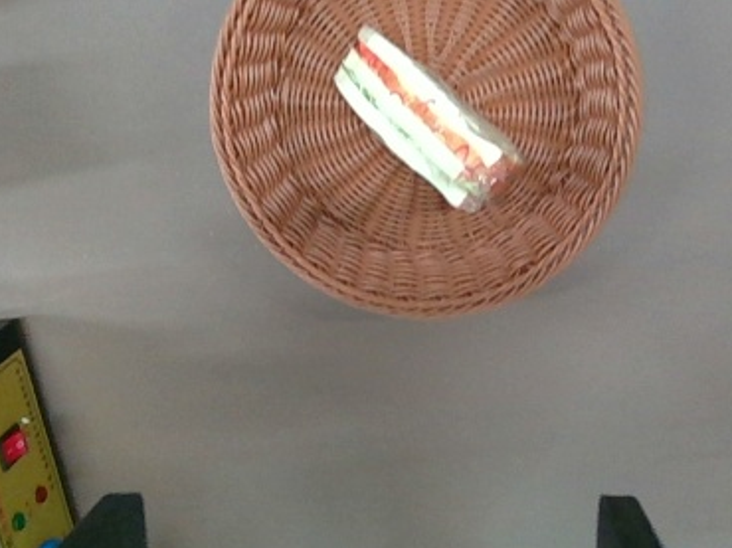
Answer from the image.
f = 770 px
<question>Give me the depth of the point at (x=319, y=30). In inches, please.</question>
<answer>21.6 in</answer>
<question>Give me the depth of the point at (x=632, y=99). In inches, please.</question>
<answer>19.7 in</answer>
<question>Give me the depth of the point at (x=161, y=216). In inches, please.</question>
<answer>24.3 in</answer>
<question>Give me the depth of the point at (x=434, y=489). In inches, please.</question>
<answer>26.7 in</answer>
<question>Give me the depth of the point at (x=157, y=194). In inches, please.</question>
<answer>24.1 in</answer>
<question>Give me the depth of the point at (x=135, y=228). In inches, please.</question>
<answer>24.5 in</answer>
